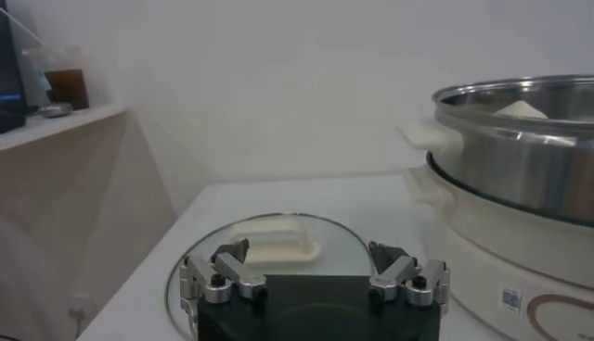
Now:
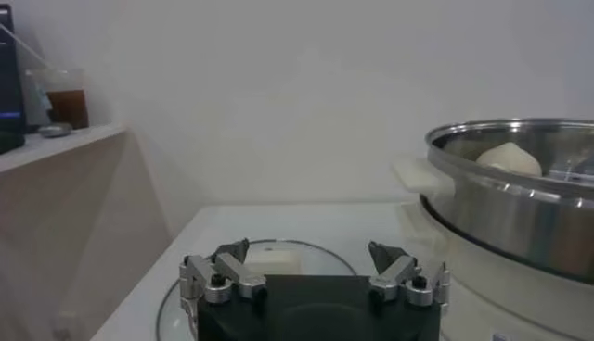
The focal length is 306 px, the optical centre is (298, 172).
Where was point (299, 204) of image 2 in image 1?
[304, 179]
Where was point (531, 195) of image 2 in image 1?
[545, 142]
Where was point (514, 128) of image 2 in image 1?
[525, 87]
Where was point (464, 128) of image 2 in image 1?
[472, 89]
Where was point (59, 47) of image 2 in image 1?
[54, 26]
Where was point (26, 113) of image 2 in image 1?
[26, 95]
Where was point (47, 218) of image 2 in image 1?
[55, 201]
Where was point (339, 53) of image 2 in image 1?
[340, 21]
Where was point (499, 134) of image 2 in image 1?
[509, 94]
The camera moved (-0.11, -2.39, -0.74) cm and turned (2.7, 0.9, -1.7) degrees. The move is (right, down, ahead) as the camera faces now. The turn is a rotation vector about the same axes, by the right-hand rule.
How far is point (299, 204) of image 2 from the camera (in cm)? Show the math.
In image 1: (304, 179)
Lens distortion: small
With the camera's turn undone = (304, 179) rotated by (-2.7, -0.9, 1.7) degrees = (299, 194)
Disparity in y = 194 - 204 = -10 px
Pixels from centre = 194 - 172 = 22 px
Depth = (focal length * move down - pixels from centre * move ahead) / disparity = (306 * (-2.39) - 22 * (-0.74)) / (-10) = (-731.34 - (-16.28)) / (-10) = -715.06 / (-10) = 71.5 cm
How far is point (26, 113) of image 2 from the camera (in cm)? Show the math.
In image 1: (26, 95)
Lens distortion: small
With the camera's turn undone = (26, 95) rotated by (-2.7, -0.9, 1.7) degrees = (23, 101)
Disparity in y = 101 - 113 = -12 px
Pixels from centre = 101 - 172 = -71 px
Depth = (focal length * move down - pixels from centre * move ahead) / disparity = (306 * (-2.39) - (-71) * (-0.74)) / (-12) = (-731.34 - 52.54) / (-12) = -783.88 / (-12) = 65.3 cm
